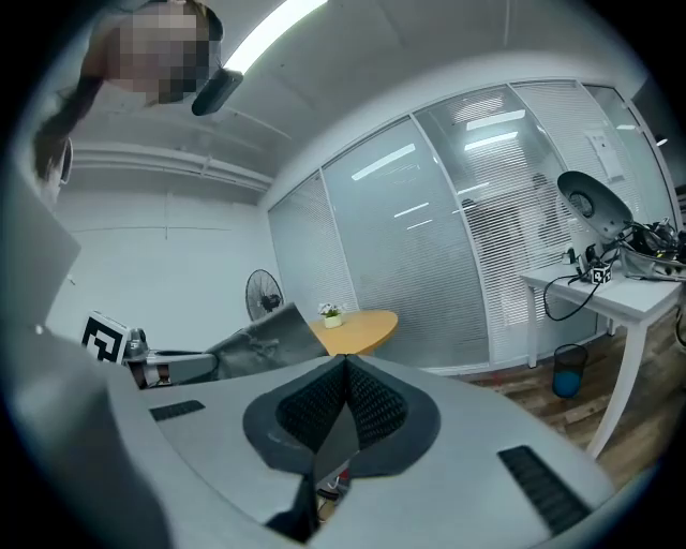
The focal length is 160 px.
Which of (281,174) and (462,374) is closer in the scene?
(462,374)

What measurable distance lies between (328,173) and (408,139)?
2.913 feet

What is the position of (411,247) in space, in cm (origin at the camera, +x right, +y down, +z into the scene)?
(52.8, -23.9, 125.6)

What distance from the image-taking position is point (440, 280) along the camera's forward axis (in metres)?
1.163

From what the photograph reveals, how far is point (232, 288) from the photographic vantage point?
1729mm

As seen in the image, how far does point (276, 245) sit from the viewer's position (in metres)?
2.151

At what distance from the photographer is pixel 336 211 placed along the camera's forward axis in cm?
158.7

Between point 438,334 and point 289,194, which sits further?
point 289,194

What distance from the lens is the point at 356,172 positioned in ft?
4.675

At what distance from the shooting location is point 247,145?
174.0 cm

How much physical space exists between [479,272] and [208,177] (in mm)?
2974

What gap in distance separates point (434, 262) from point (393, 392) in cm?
130.4

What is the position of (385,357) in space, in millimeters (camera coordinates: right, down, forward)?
(387, 811, 1486)

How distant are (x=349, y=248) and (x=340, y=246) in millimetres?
117

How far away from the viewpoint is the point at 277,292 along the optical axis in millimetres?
1915

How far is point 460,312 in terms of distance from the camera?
109.8 cm
